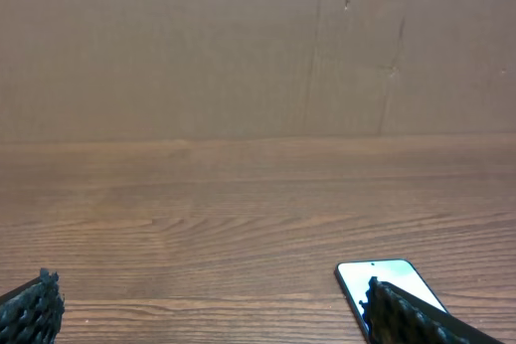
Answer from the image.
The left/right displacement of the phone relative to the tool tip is 171 mm to the right.
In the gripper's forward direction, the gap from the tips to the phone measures 169 mm.
